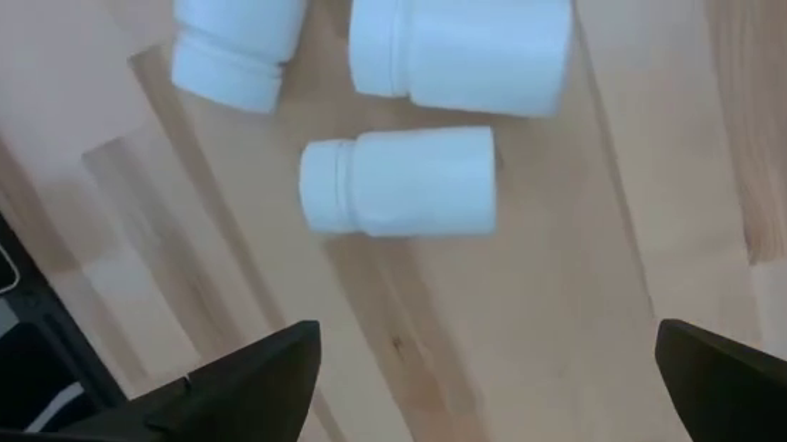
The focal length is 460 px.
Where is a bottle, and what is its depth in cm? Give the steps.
Location: (392, 184)
Opposite edges: (300, 181), (495, 181)
Span in pixels = 495 - 300 = 195 px
Real span ≈ 6.9 cm
Depth = focal length × real span / span in pixels = 460 × 6.9 / 195 = 16.3 cm
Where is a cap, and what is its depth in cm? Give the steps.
Location: (326, 158)
Opposite edges: (324, 140), (330, 232)
Span in pixels = √((330 - 324)² + (232 - 140)²) = 92 px
Real span ≈ 3.4 cm
Depth = focal length × real span / span in pixels = 460 × 3.4 / 92 = 17.0 cm
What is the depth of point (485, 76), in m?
0.15
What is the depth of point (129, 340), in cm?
23.6
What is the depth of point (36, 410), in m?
0.25
